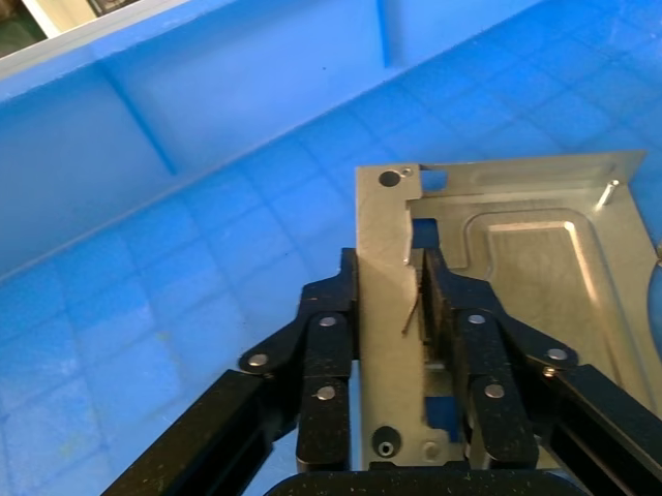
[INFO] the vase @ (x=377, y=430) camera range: Not found.
[INFO] the surface at (x=461, y=135) depth estimate: 270mm.
[INFO] camera depth of the blue bin @ (x=170, y=114): 245mm.
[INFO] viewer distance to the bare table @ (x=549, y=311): No bare table visible.
